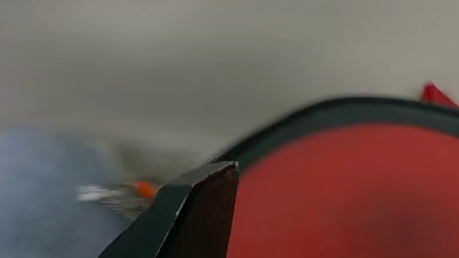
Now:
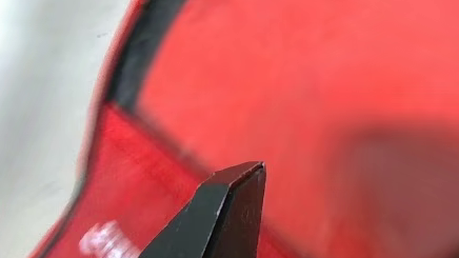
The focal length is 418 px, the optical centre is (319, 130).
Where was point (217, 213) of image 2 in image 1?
on the gripper
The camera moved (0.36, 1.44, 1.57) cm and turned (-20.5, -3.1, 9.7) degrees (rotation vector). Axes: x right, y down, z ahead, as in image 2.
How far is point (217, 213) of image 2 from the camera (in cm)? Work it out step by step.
In image 1: it moves with the camera, so can't triangulate
Estimated depth ≈ 7.1 cm
